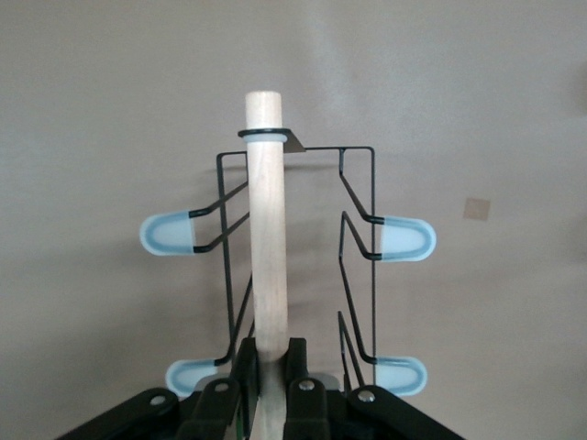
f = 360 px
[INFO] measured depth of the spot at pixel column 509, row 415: 17.2 in
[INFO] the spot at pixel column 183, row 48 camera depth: 13.7 in
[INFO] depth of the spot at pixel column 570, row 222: 16.1 in
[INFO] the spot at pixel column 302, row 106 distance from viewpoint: 14.4 in
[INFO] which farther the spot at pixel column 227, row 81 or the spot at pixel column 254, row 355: The spot at pixel column 227, row 81
